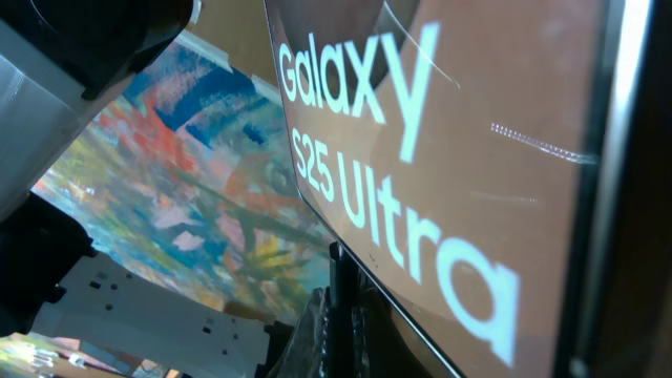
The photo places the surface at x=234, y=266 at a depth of 1403 mm.
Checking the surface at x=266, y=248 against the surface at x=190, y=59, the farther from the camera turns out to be the surface at x=266, y=248.
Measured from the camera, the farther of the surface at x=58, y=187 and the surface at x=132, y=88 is the surface at x=58, y=187.
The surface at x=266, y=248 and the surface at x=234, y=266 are 226 mm apart.
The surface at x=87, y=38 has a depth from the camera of 146 mm.
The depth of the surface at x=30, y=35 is 149 mm.
